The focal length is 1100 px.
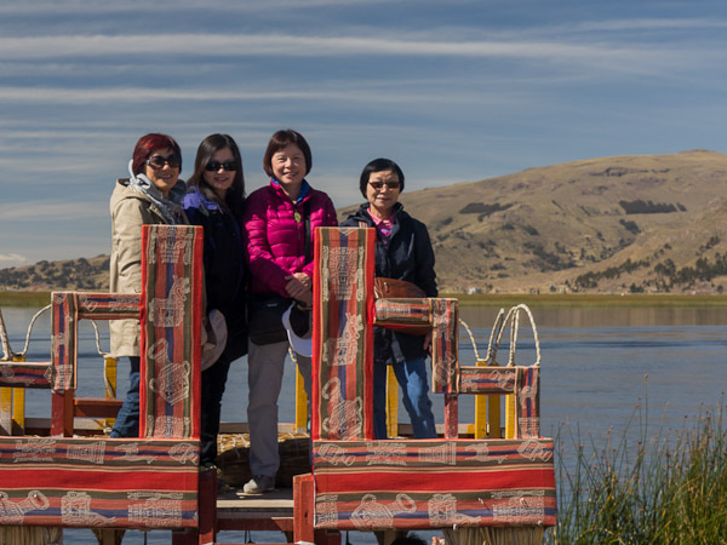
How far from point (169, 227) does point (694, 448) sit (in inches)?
236

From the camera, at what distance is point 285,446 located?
7.07 m

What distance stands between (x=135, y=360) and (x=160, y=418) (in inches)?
47.1

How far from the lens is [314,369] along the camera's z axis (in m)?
5.43

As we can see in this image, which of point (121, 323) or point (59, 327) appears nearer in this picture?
point (59, 327)

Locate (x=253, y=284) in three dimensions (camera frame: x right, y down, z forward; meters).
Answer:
(-0.63, 0.07, 6.34)

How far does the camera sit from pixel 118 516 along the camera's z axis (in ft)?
17.7

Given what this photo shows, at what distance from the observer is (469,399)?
3233 centimetres

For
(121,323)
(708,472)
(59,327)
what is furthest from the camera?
(708,472)

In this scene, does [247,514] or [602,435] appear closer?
[247,514]

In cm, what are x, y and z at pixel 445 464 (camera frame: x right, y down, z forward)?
(41, 96, 548)

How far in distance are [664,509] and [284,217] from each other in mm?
4126

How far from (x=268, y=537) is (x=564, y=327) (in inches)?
2638

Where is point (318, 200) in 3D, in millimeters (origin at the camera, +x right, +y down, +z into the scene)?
(-271, -430, 6544)

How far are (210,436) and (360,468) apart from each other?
116 centimetres

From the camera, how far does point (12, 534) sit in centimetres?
543

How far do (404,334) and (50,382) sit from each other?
2.54 metres

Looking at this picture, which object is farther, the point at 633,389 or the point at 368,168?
the point at 633,389

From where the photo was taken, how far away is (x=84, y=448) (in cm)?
539

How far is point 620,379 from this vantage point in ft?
118

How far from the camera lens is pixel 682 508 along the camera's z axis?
8301 millimetres

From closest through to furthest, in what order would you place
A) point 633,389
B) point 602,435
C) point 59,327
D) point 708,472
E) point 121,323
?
point 59,327 → point 121,323 → point 708,472 → point 602,435 → point 633,389

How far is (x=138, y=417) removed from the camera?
5983 mm
